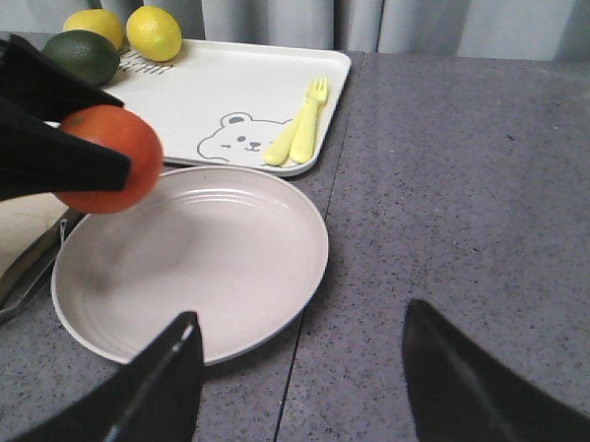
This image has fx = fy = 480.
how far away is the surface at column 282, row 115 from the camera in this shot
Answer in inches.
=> 20.9 in
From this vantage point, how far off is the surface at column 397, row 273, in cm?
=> 36.1 cm
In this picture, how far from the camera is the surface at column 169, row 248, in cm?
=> 39.0 cm
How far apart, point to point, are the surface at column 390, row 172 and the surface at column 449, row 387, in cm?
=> 38.2 cm
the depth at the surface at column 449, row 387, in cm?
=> 8.4 cm
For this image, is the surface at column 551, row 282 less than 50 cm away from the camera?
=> yes
